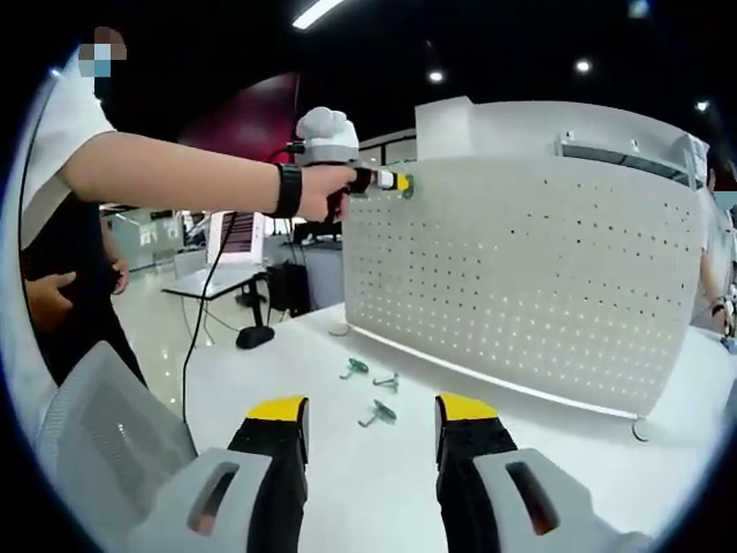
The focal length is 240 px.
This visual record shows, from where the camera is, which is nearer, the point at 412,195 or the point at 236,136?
the point at 412,195

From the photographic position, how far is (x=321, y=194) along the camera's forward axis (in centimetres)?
25.8

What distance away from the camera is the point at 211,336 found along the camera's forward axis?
2039 millimetres

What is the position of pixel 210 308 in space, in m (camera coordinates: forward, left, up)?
(2.754, 2.193, -0.311)

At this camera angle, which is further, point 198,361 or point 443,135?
point 443,135

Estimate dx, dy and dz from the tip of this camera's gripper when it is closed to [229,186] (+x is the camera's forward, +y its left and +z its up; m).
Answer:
(0.055, 0.142, 0.146)

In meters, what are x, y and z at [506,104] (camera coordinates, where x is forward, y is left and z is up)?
(1.896, -1.535, 2.081)

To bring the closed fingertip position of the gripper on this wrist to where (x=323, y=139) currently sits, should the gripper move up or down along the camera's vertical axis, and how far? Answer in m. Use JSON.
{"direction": "up", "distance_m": 0.226}

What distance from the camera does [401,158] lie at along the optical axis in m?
3.557

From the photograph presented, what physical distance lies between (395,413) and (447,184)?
0.362 m

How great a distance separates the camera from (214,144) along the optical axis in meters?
2.204

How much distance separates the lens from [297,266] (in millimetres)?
2590

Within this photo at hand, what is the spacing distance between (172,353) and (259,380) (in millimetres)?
2141

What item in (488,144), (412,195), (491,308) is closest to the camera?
(491,308)

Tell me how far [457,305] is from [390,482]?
0.958ft

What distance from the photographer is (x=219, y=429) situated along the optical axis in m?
0.252

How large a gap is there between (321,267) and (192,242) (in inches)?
140.63

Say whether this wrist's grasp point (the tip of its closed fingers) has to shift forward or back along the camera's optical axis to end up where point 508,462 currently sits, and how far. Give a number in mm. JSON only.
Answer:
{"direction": "back", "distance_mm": 78}

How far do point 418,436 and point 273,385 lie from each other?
254 millimetres

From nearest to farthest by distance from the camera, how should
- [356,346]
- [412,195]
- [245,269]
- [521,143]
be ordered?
[412,195], [356,346], [245,269], [521,143]

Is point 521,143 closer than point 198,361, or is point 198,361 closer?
point 198,361

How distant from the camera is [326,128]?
236 millimetres

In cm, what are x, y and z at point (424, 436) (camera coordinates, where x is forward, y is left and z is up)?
(27.1, -6.8, -19.8)

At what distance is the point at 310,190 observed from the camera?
242mm

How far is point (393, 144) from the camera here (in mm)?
3581

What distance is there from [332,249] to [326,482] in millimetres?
2340

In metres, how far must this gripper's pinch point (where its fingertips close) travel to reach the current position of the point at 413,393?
0.268
